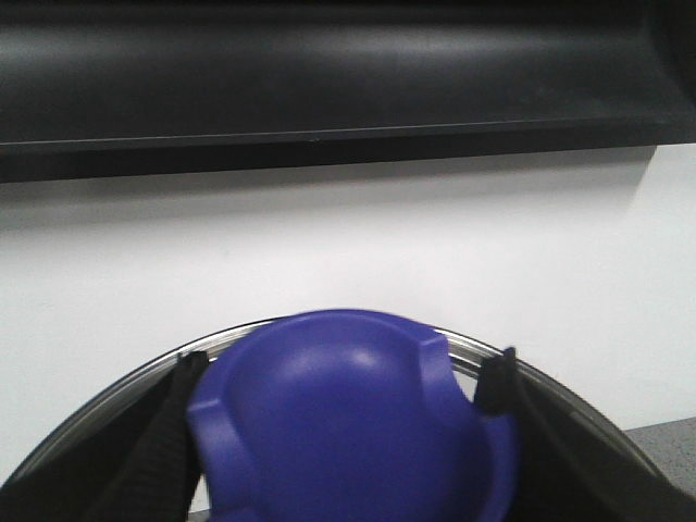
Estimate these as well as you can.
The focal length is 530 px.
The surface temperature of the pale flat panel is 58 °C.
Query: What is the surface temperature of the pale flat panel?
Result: The pale flat panel's surface temperature is 58 °C.
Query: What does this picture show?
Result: It is a close-up view of a rounded object in front of a curved, shiny rim, with a pale flat surface and a wide horizontal bar behind.
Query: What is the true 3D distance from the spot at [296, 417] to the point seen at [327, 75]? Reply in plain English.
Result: Straight-line distance, the spot at [296, 417] to the point seen at [327, 75]: 280 mm.
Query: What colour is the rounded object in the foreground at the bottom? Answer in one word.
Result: Blue
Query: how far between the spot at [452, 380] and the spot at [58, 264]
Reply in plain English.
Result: A string stretched from the spot at [452, 380] to the spot at [58, 264] would measure 349 mm.
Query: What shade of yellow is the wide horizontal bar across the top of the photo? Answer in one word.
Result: Black
